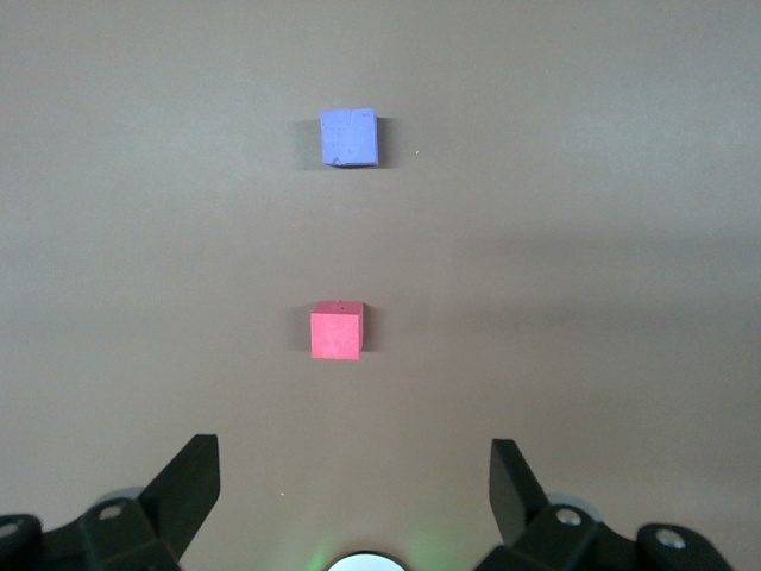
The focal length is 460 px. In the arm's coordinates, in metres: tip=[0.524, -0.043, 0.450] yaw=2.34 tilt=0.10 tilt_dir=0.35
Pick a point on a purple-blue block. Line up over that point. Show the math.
Purple-blue block: pixel (350, 130)
Where the gripper would land: (390, 275)
Gap right in the image ≈ -0.042 m
Gap up in the image ≈ 0.175 m
Image right, in the arm's axes = (cos(yaw), sin(yaw)) = (cos(2.34), sin(2.34)) = (-0.696, 0.718)
Image up, in the arm's axes = (-sin(yaw), cos(yaw)) = (-0.718, -0.696)
Move = gap right × image right + gap up × image up = -0.042 × (-0.696, 0.718) + 0.175 × (-0.718, -0.696) = (-0.096, -0.152) m
Target = tip + move = (0.524, -0.043) + (-0.096, -0.152) = (0.428, -0.195) m
Distance to move = √((-0.096)² + (-0.152)²) = 0.180 m
Lined up to begin with (within 0.02 m)? 0.180 ≥ 0.02, so no
